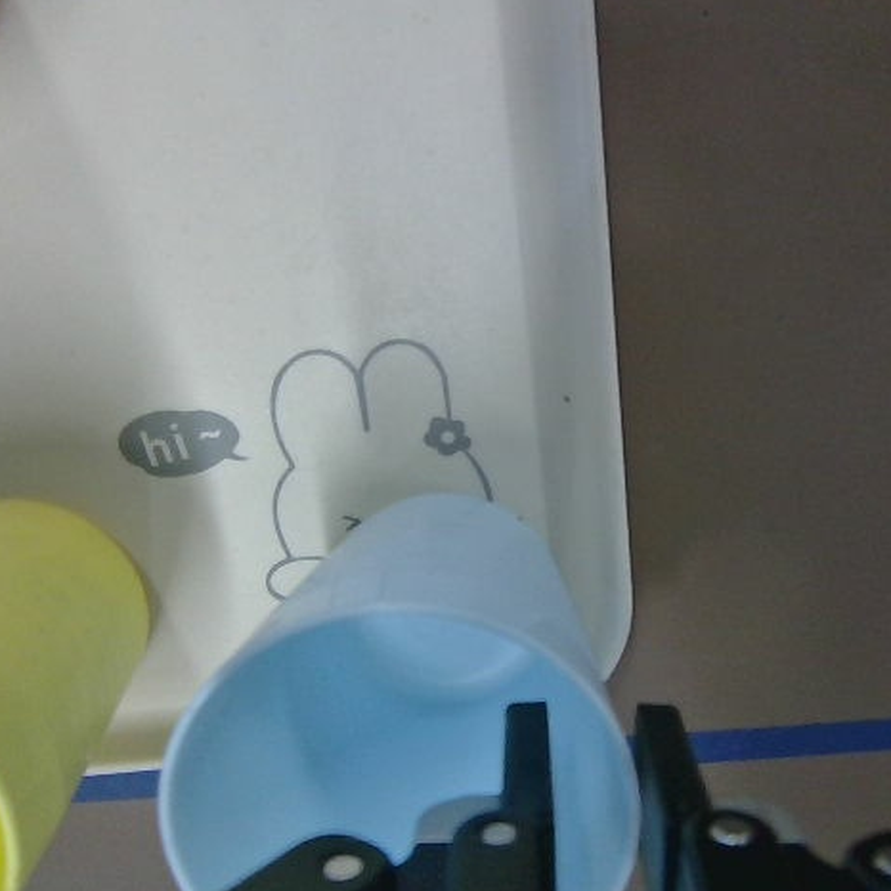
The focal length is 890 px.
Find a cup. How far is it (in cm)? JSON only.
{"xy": [352, 719], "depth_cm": 19.6}
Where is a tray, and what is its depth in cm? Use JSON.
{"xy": [264, 260], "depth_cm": 21.6}
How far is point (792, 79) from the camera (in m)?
0.207
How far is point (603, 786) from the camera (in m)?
0.127
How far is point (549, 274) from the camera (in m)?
0.216
